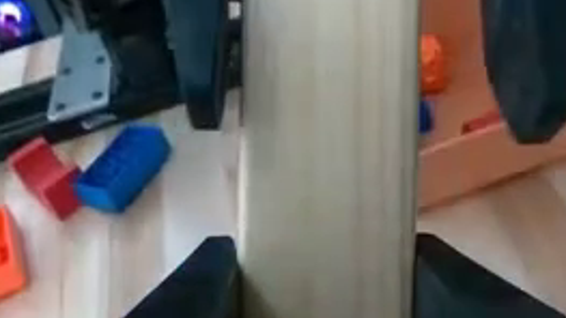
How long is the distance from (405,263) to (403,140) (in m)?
0.017

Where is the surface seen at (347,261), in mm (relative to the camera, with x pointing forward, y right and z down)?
(95, 9, 14)

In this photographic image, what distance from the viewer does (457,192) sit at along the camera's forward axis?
0.393 metres

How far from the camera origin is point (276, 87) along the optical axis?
3.77 inches

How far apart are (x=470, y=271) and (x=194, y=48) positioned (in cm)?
4.6

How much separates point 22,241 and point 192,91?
0.410 m

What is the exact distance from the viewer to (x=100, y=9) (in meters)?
0.489

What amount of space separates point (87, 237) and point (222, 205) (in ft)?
0.302

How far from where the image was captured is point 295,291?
9.6cm

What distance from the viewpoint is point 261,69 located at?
0.315 ft

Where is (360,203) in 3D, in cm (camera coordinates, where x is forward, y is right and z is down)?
(9.5, 1.0, 0.6)

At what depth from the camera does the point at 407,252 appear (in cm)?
9.6

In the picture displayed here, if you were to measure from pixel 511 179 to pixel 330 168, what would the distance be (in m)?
0.327

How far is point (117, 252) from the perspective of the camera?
0.431 m

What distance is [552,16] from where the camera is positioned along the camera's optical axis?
9.0 centimetres

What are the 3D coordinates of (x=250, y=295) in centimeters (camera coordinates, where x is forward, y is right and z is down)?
(9.6, -0.5, 1.9)

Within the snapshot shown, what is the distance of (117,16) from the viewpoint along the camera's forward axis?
497 millimetres
